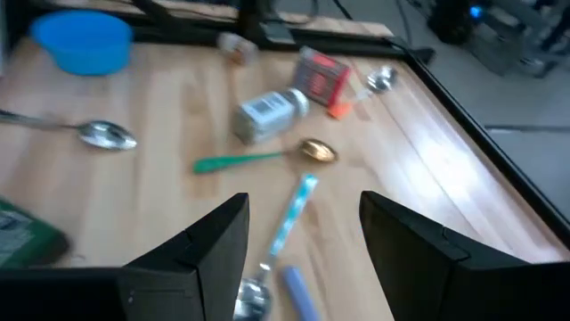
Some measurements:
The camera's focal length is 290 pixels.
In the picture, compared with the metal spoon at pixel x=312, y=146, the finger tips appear lower.
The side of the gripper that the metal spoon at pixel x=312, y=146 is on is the right.
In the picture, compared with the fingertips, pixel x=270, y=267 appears lower.
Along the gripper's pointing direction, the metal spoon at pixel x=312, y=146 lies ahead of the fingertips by 11 inches.
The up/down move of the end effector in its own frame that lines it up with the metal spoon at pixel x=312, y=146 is 3 inches down.
